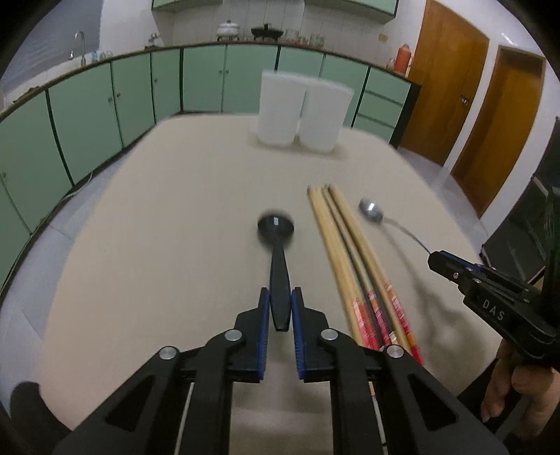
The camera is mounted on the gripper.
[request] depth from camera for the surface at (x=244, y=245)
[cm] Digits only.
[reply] 20.5
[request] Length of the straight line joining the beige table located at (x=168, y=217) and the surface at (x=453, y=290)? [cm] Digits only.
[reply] 35.5
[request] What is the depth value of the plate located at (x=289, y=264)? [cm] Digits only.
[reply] Not found.
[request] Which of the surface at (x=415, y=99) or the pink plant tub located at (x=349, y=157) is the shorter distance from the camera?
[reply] Not in view.
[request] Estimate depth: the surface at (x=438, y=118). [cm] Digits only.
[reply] 165.8
